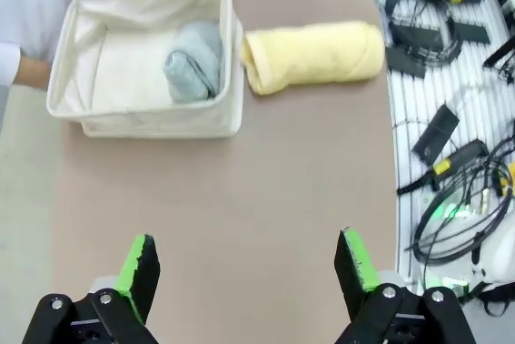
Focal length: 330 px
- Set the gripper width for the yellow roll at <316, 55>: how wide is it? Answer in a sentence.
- A grasp on the yellow roll at <316, 55> requires a jaw opening of about 99 mm.
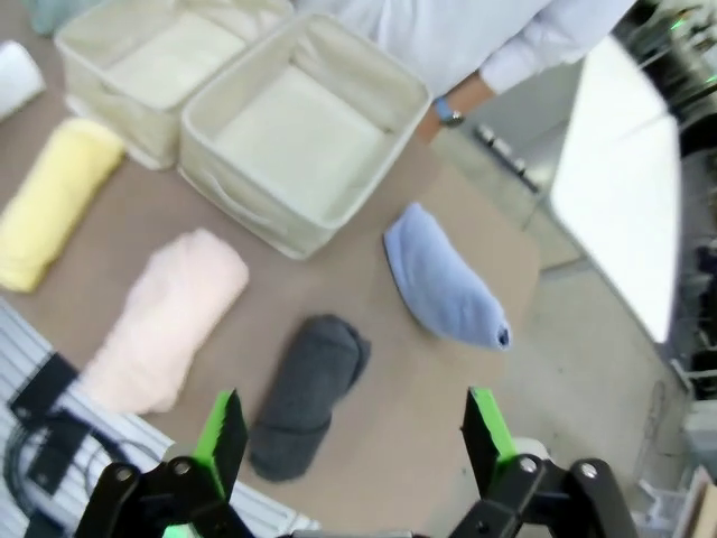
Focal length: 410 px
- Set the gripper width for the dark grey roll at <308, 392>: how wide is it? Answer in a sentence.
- A grasp on the dark grey roll at <308, 392> requires a jaw opening of about 81 mm.
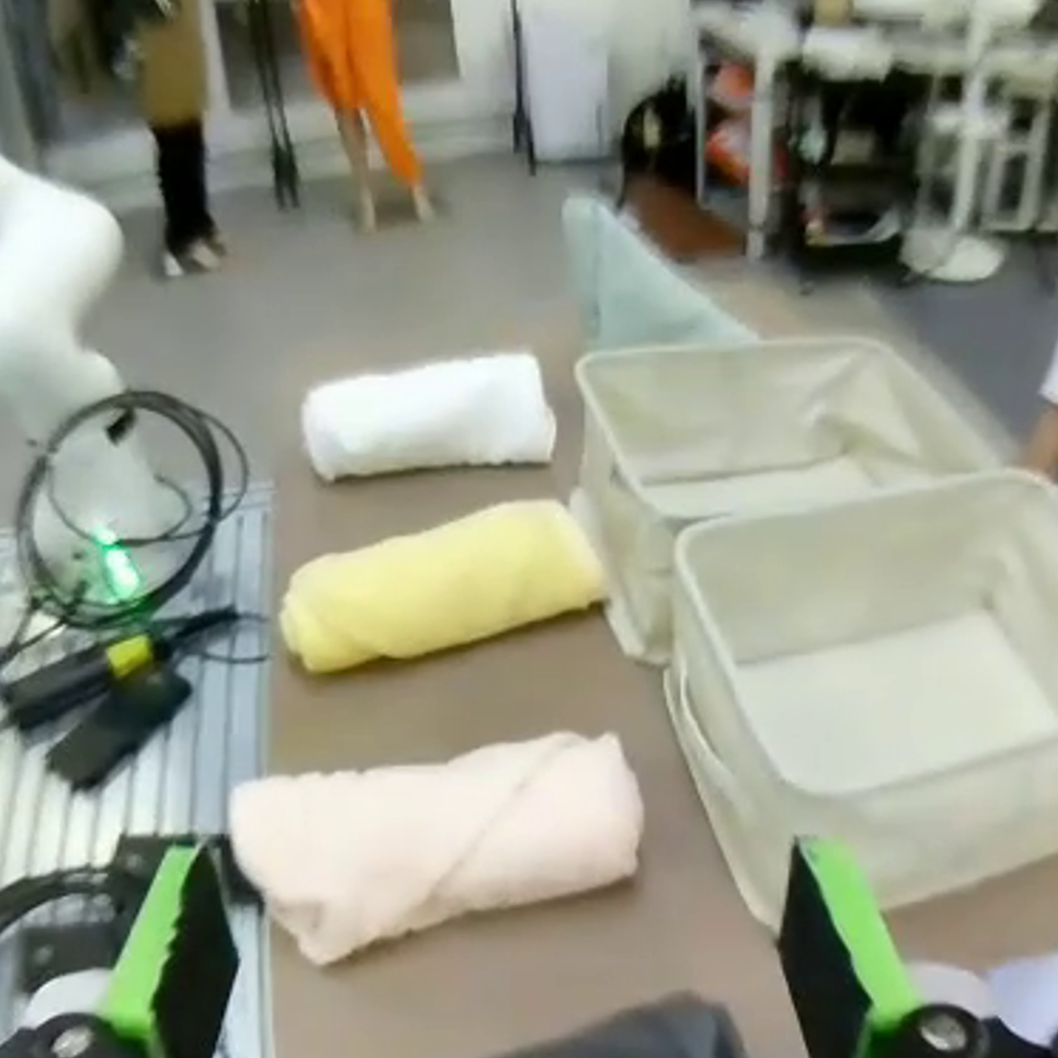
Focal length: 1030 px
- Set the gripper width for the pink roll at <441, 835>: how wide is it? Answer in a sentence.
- A grasp on the pink roll at <441, 835> requires a jaw opening of about 90 mm.
